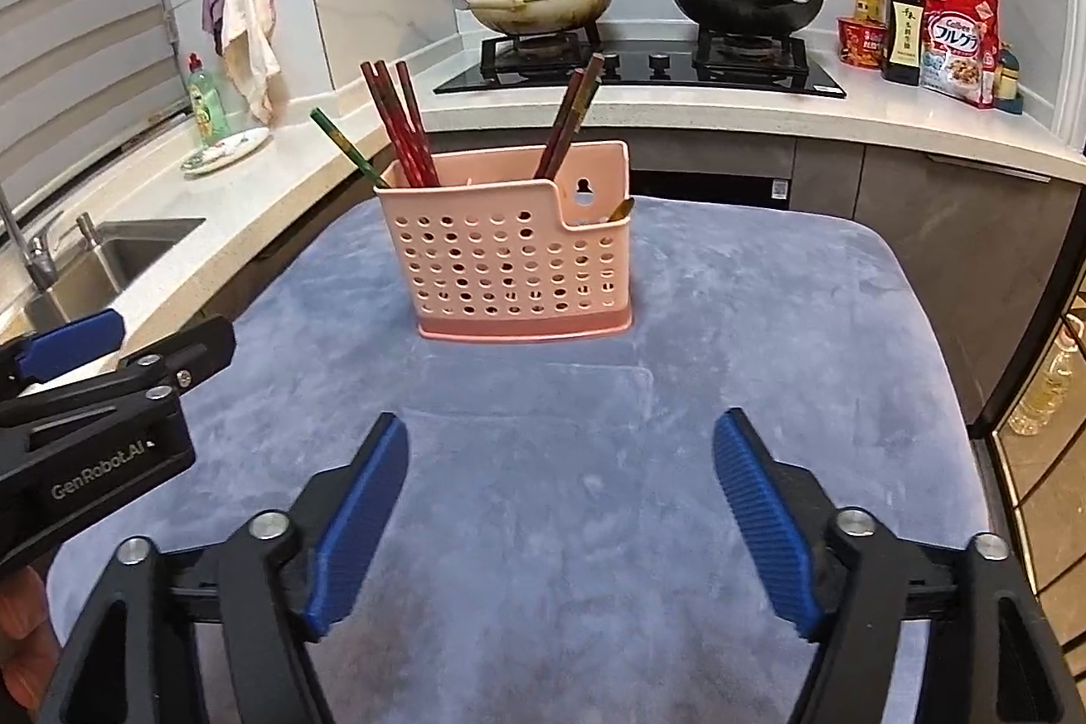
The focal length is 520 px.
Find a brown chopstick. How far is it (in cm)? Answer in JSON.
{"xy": [597, 60], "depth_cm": 27.8}
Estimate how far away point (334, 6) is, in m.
0.81
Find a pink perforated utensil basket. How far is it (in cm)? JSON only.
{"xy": [505, 255], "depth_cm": 37.9}
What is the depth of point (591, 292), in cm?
40.1
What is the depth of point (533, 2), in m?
0.85
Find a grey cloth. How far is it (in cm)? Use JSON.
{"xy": [559, 629], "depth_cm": 23.7}
